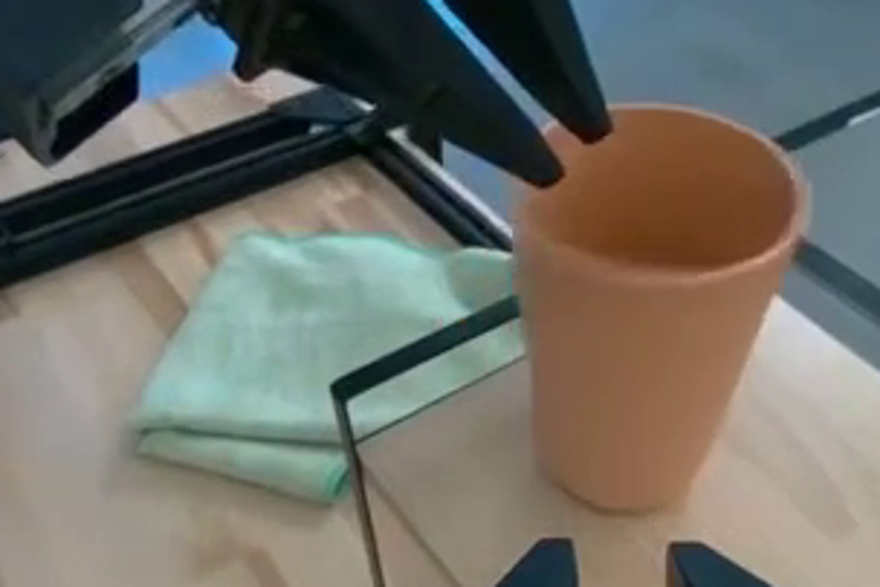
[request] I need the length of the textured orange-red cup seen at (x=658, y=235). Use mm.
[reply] 131 millimetres
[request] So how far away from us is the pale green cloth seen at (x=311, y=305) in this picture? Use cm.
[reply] 61.4 centimetres
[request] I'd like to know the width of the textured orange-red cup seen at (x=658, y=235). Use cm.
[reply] 7.3 centimetres
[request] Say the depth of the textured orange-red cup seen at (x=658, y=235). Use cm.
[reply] 30.8 centimetres
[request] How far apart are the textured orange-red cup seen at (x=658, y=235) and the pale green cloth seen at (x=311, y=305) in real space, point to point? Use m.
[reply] 0.361 metres
